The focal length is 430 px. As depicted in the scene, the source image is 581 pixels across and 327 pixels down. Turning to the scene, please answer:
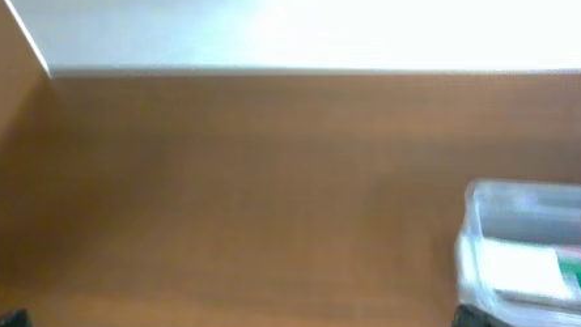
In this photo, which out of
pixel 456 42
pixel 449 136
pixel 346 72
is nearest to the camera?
pixel 449 136

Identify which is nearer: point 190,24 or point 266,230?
point 266,230

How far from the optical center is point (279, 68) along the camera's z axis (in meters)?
0.726

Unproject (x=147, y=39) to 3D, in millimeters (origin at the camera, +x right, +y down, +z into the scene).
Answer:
(-242, -208, 701)

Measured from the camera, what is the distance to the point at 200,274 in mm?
486

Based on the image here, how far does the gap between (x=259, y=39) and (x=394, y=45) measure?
8.19 inches

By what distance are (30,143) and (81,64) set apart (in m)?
0.188

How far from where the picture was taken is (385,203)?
0.542 meters

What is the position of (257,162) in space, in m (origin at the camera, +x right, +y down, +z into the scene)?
(-0.048, -0.001, 0.594)

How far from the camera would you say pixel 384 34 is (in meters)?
0.662

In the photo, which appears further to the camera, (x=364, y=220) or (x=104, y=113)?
(x=104, y=113)

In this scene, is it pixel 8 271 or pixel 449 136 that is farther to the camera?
pixel 449 136

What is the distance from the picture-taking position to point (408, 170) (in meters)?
0.575

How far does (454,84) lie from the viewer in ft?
2.226

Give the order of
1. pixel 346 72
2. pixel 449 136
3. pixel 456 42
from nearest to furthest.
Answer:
1. pixel 449 136
2. pixel 456 42
3. pixel 346 72

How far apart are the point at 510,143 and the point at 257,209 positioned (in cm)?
35.0

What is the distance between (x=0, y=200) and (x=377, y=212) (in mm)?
524

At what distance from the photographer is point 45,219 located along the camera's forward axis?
21.44 inches

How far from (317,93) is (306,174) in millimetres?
165

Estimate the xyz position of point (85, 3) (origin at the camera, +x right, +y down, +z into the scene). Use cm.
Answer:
(-32.8, -25.7, 65.7)

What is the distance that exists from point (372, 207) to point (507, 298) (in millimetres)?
172

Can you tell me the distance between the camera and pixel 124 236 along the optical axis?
52.4 centimetres

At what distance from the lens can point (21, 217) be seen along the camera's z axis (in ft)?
1.797
